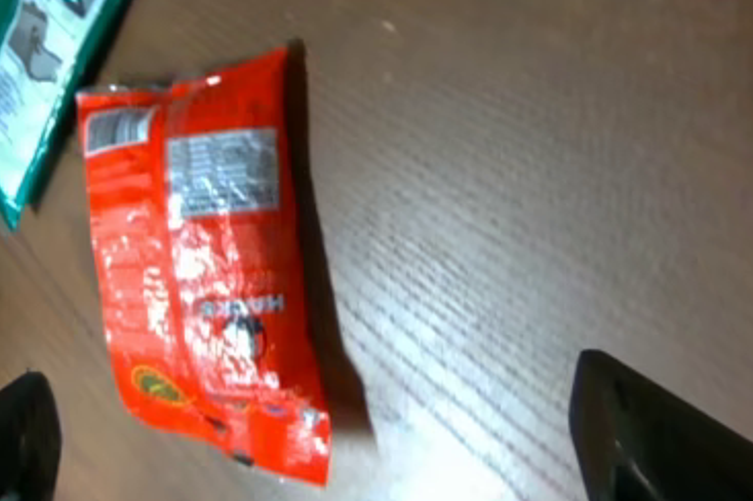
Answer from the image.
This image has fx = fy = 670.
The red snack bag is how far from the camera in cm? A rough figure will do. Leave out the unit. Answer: 26
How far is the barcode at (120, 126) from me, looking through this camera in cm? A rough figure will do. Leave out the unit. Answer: 28
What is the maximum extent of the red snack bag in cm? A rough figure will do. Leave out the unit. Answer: 16
